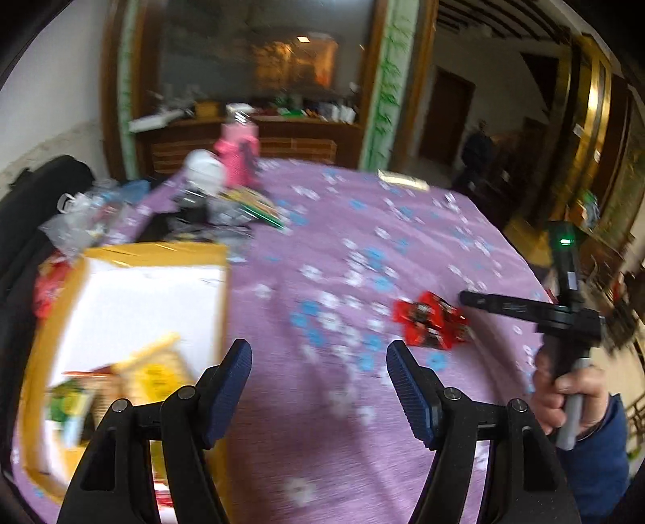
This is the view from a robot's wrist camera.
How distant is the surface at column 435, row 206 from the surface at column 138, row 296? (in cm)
65.0 cm.

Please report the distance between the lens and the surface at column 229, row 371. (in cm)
8.8 cm.

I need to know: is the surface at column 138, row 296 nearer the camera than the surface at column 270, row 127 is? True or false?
True.

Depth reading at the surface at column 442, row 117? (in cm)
348.3 cm.

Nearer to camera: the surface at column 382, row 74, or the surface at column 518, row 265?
The surface at column 518, row 265.

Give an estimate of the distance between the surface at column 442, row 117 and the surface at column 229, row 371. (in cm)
514.1 cm.

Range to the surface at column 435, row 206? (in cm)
56.9 cm.

